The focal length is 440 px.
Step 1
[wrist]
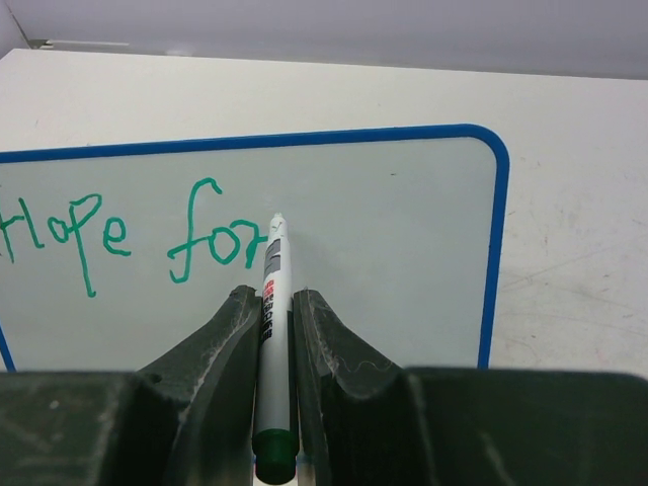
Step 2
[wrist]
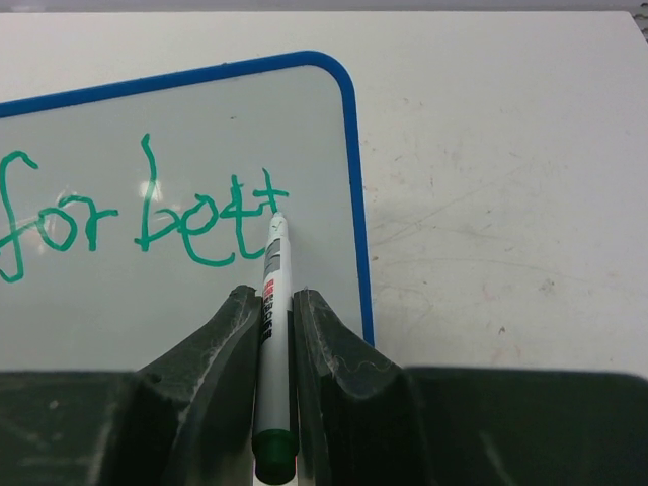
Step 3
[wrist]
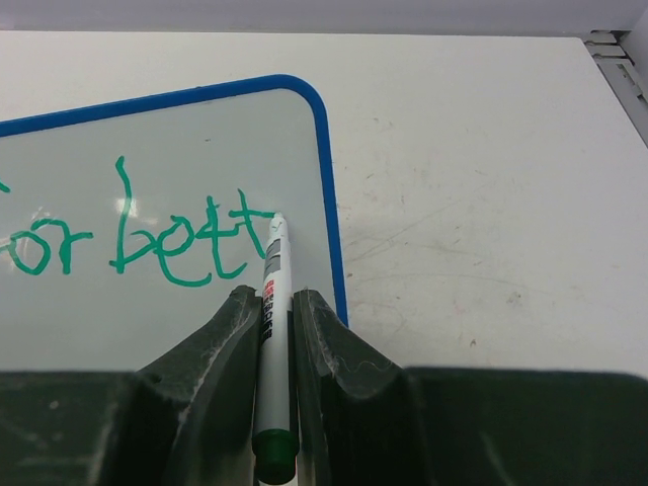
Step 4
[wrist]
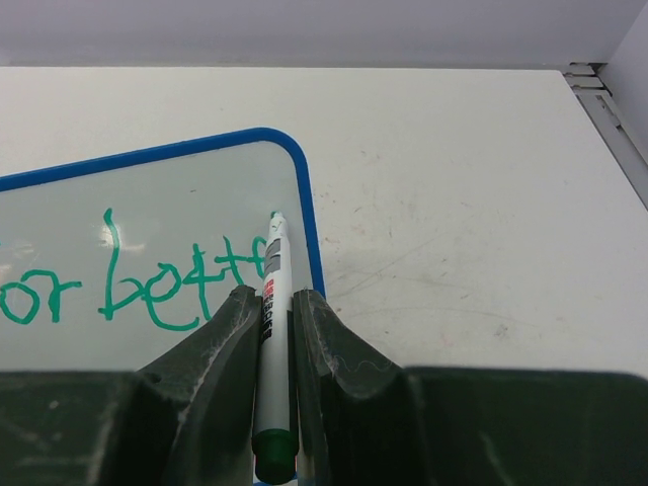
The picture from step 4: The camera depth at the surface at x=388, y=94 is five hundred forty-one millimetres.
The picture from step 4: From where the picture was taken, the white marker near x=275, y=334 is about one hundred nineteen millimetres away.
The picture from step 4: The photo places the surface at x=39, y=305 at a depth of one hundred eighty-nine millimetres.
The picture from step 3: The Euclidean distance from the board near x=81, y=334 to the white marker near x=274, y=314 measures one hundred twenty-seven millimetres.
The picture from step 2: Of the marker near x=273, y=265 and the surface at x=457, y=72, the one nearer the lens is the marker near x=273, y=265.
